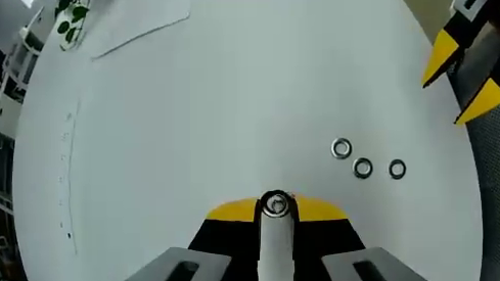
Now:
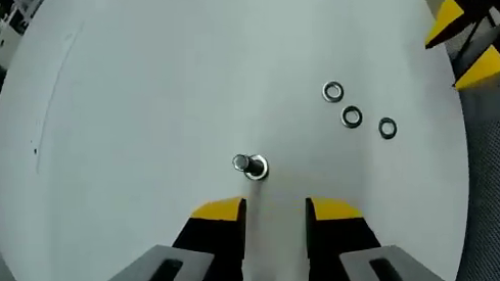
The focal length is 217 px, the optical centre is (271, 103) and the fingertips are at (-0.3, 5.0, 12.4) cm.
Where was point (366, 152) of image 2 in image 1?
[381, 197]
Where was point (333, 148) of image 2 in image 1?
[350, 200]
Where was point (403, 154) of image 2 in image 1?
[416, 191]
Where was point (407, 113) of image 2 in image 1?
[414, 150]
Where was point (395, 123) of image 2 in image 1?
[403, 162]
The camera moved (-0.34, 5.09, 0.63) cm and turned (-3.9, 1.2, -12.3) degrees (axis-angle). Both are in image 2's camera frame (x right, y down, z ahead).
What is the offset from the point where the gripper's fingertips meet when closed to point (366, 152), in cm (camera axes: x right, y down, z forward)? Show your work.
Match in image 1: (381, 197)
Lens distortion: too large to triangulate
Estimated depth ≈ 16.5 cm
Right of the camera ≈ 8.0 cm
Down from the camera ≈ 4.2 cm
From the fingertips = (right, down, depth) − fingertips = (8.0, 4.2, 16.5) − (-0.3, 5.0, 12.4) = (8.3, -0.8, 4.1) cm
Would the fingertips close on that exact spot? no
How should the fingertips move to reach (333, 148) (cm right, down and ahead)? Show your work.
Match in image 1: (350, 200)
Lens distortion: too large to triangulate
Estimated depth ≈ 16.9 cm
Right of the camera ≈ 5.1 cm
Down from the camera ≈ 3.7 cm
From the fingertips = (right, down, depth) − fingertips = (5.1, 3.7, 16.9) − (-0.3, 5.0, 12.4) = (5.4, -1.3, 4.5) cm
Would the fingertips close on that exact spot? no
